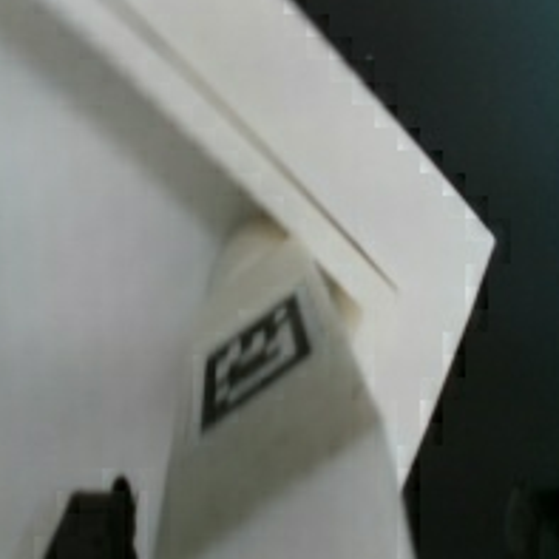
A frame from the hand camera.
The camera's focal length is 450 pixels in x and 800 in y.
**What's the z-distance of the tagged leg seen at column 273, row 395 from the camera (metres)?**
Roughly 0.074 m from the viewpoint.

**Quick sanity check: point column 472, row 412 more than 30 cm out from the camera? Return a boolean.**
false

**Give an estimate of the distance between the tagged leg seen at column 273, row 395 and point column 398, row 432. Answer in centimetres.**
6.4 cm or so.

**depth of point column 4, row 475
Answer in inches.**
Roughly 5.5 in from the viewpoint.

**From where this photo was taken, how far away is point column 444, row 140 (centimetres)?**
Close to 14.5 cm.

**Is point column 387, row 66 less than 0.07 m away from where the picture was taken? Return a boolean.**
false

